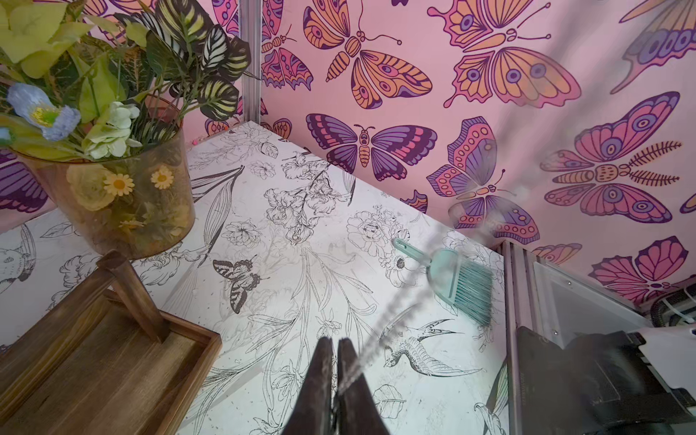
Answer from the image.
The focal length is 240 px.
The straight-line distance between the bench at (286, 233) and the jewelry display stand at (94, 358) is 28 cm.
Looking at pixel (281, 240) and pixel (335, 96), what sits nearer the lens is pixel (281, 240).
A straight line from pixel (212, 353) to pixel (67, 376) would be 14 cm long.
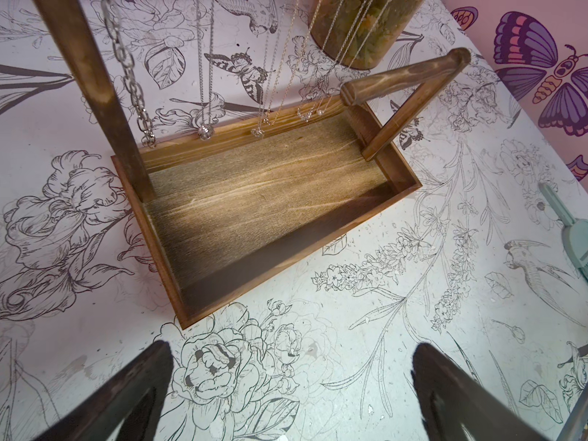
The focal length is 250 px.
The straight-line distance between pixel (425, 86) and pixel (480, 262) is 25 cm.
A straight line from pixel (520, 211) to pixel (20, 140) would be 66 cm long.
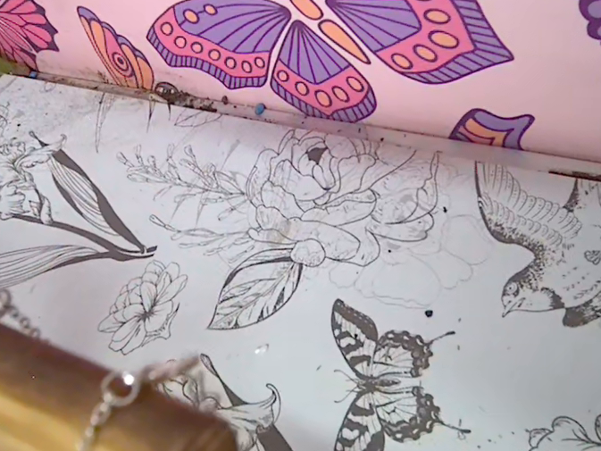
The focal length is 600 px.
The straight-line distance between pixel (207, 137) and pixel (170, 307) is 15 cm.
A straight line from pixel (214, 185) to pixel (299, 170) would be 7 cm long.
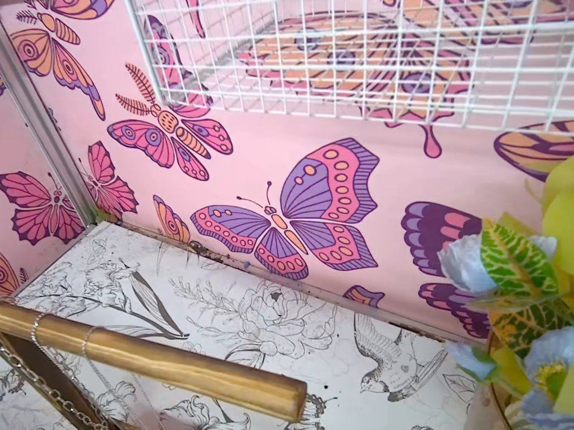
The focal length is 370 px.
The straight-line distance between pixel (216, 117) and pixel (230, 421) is 34 cm.
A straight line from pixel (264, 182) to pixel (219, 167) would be 7 cm long.
